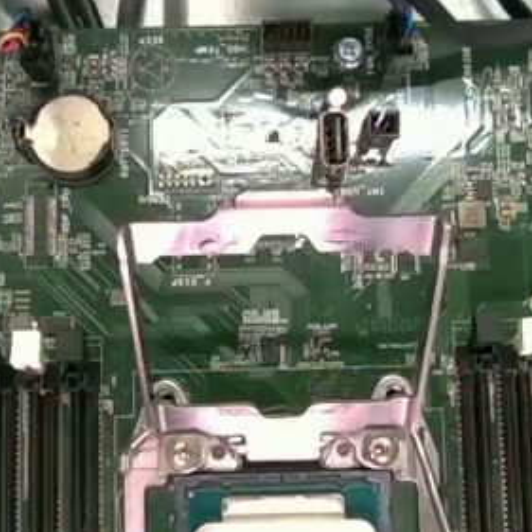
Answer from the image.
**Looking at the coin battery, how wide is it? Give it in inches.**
Looks like 0.9 inches.

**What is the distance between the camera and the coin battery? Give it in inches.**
About 7.3 inches from the camera.

